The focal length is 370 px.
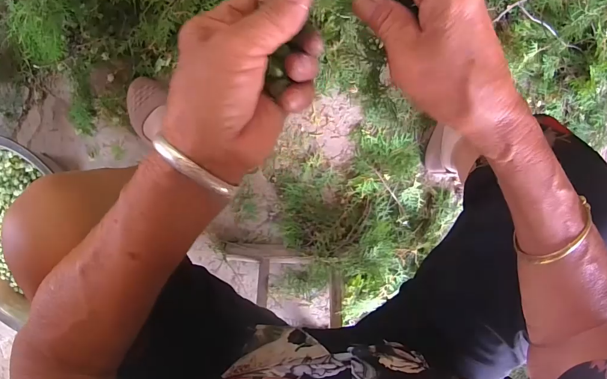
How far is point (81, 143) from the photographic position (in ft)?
2.078

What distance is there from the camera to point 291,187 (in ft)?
2.226

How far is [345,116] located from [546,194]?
486 mm

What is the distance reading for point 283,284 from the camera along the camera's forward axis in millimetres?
733

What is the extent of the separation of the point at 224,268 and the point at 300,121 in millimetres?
328

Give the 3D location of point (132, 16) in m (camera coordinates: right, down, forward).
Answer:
(-0.302, -0.298, 0.551)

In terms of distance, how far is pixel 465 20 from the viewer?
0.497 ft

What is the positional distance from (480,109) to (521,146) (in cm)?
3.6

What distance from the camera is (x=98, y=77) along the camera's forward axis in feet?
1.983

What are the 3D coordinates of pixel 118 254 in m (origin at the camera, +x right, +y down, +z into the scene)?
(-0.104, 0.041, 0.193)

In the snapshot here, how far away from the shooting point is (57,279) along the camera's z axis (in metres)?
0.199

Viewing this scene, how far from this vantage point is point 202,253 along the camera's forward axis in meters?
0.724

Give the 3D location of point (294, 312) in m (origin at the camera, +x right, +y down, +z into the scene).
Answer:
(-0.016, 0.265, 0.761)

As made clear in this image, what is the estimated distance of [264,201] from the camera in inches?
27.30

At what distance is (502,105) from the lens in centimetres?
16.7
